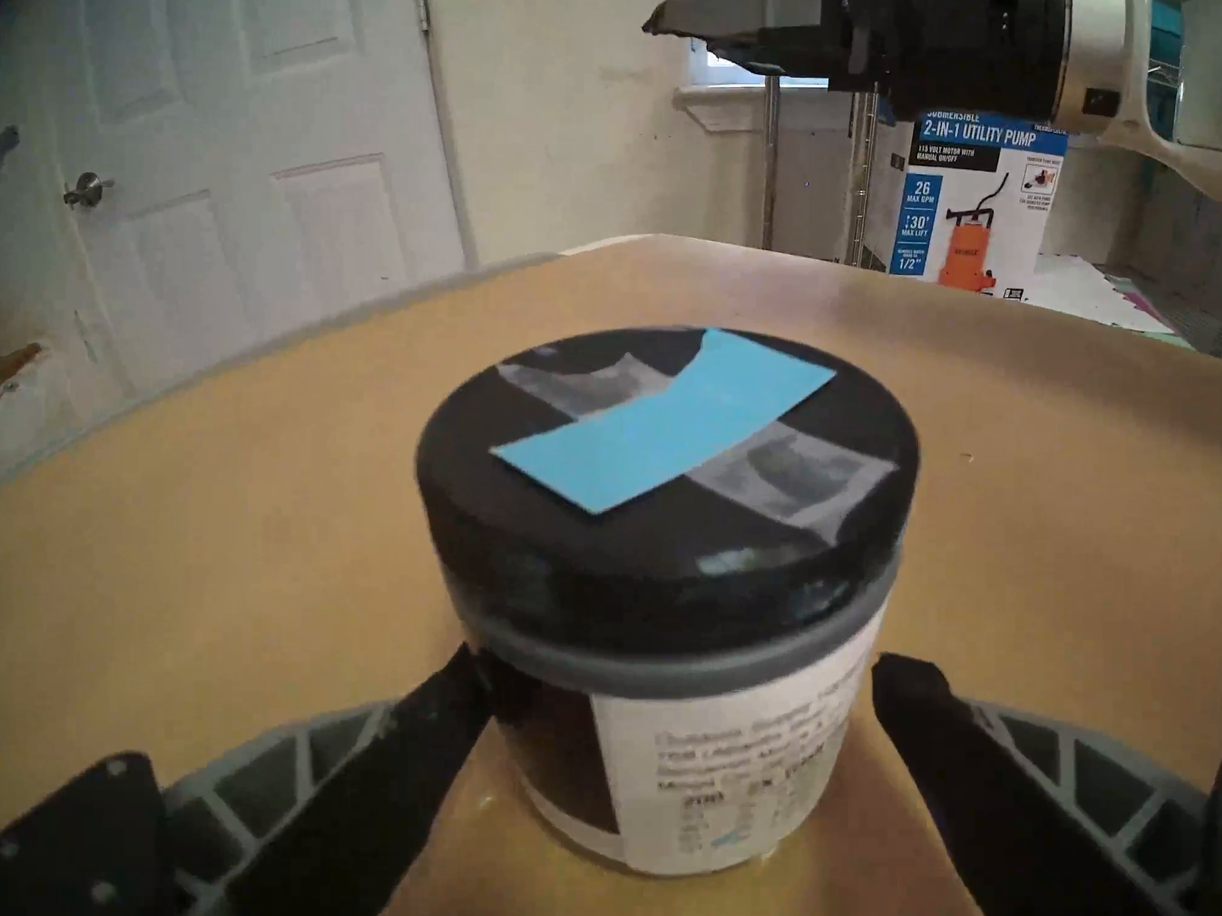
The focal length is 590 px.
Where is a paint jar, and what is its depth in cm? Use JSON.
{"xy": [672, 646], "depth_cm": 6.3}
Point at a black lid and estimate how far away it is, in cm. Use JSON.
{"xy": [678, 570], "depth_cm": 5.7}
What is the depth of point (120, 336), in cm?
104.0
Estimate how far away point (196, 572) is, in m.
0.171
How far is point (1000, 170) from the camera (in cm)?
62.0
